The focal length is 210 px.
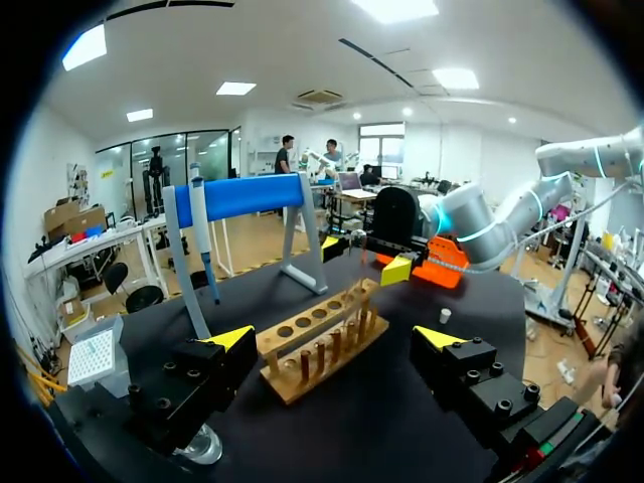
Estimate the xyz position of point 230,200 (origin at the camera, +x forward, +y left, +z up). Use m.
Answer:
(0.336, 0.177, 0.089)

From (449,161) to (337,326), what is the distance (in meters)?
5.349

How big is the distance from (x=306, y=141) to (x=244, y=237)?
10.857 feet

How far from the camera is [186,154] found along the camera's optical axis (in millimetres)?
4167

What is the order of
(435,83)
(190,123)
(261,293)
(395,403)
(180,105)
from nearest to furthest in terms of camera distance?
(395,403) → (261,293) → (435,83) → (180,105) → (190,123)

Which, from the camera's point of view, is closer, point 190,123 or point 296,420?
point 296,420

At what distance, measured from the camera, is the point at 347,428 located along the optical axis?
203 mm

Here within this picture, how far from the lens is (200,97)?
2629 millimetres

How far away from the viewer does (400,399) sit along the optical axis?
240 mm

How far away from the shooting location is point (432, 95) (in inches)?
108.89

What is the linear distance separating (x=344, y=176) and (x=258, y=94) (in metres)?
2.796

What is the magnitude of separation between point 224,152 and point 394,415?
6367 millimetres

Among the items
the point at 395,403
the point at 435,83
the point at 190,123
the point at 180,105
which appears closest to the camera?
the point at 395,403

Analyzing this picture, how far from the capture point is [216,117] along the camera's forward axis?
159.59 inches

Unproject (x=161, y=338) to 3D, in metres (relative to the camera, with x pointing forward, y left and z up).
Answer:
(0.296, 0.339, -0.172)

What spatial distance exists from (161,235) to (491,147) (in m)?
6.571

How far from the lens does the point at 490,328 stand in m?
0.359

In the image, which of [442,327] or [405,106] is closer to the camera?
[442,327]

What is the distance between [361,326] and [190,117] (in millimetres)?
5829

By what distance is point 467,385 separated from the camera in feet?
0.152

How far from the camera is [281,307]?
44.2 cm

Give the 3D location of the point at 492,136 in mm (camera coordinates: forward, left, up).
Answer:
(3297, -3626, 2628)

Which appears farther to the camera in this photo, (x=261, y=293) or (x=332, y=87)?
(x=332, y=87)
